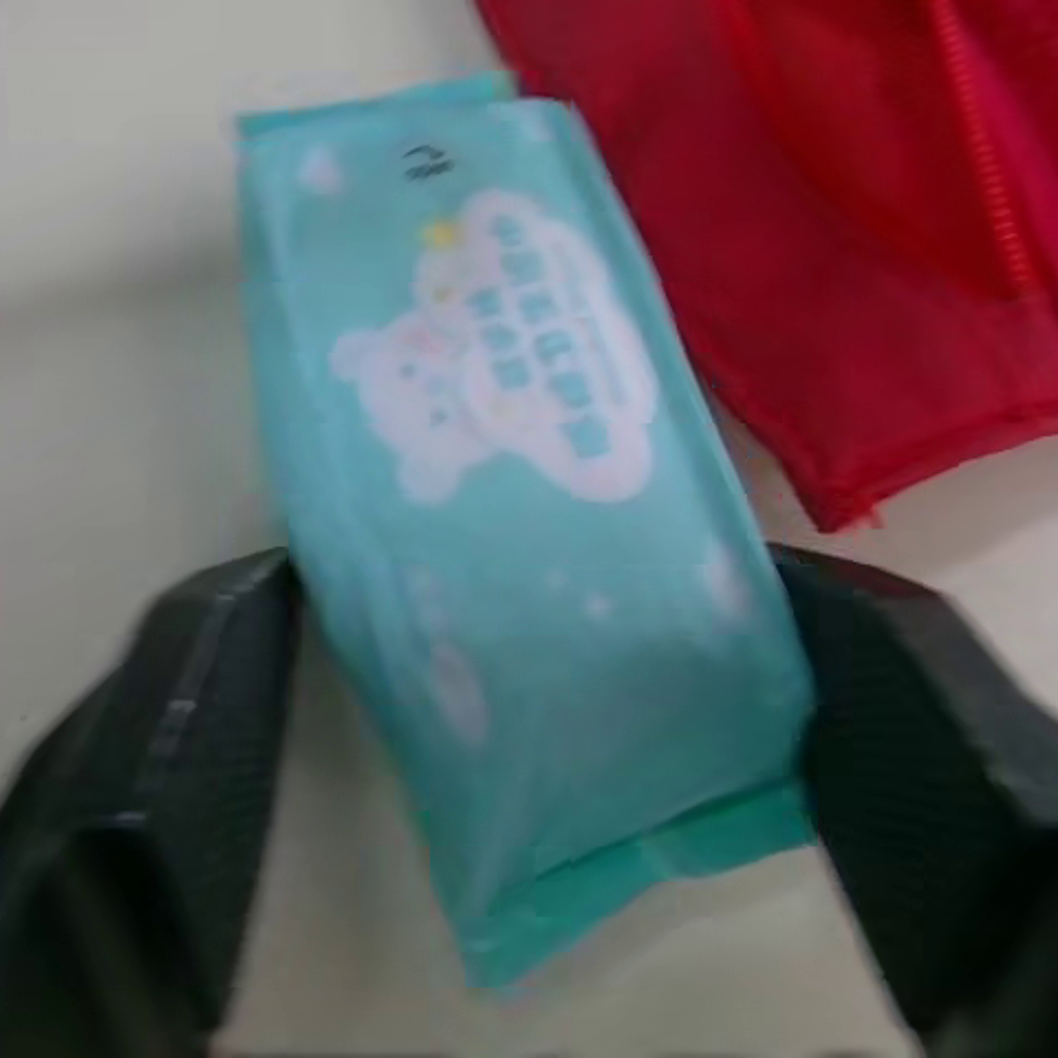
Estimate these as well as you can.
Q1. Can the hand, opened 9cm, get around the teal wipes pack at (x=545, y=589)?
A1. yes

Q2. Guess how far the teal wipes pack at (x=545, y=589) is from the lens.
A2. 8.1cm

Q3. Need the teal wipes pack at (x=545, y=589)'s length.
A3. 9.5cm

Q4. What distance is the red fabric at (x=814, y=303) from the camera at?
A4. 10.4cm

